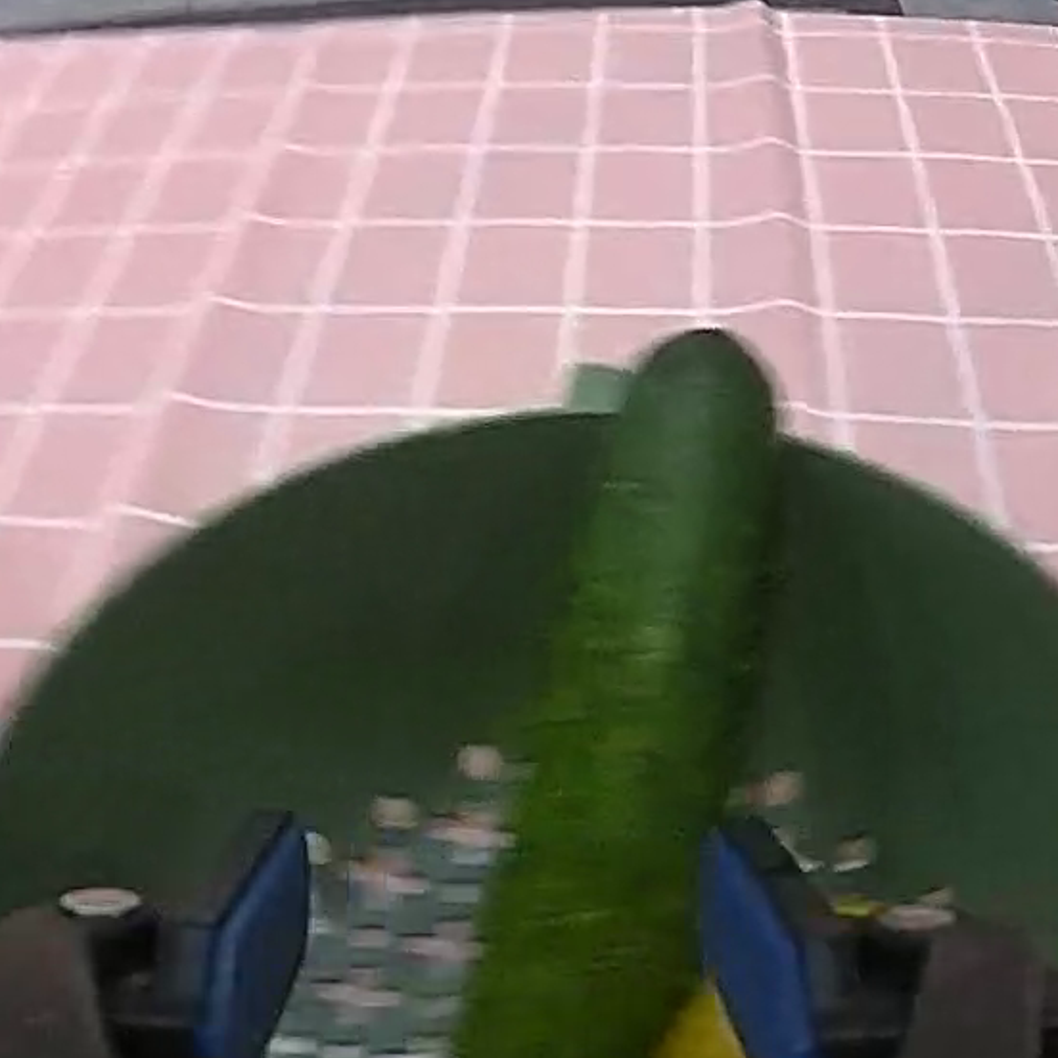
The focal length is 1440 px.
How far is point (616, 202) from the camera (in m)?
0.466
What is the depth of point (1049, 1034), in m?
0.086
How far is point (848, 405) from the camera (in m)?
0.389
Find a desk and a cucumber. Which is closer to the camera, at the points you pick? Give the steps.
Desk: pixel (342, 213), depth ≈ 47.2 cm
Cucumber: pixel (625, 750), depth ≈ 22.6 cm
Depths: 22.6 < 47.2
Closer: cucumber
